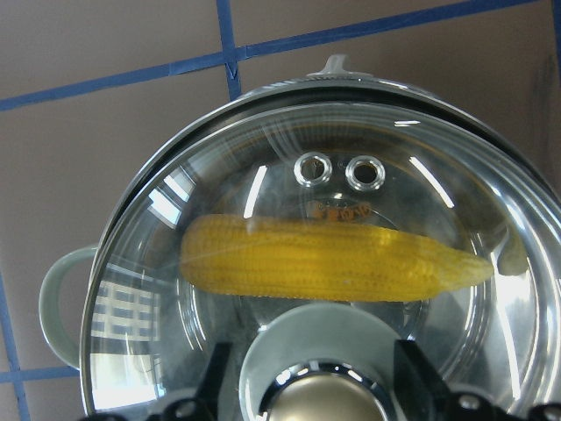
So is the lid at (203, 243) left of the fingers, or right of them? Left.
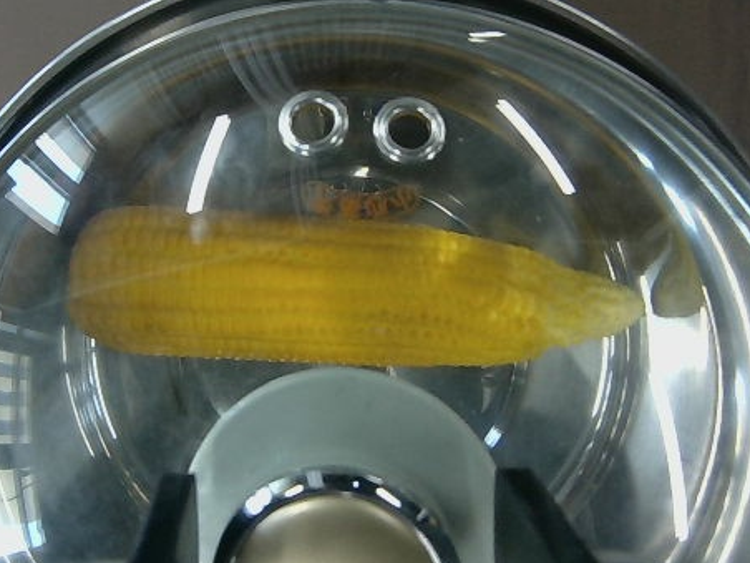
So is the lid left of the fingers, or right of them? Right.
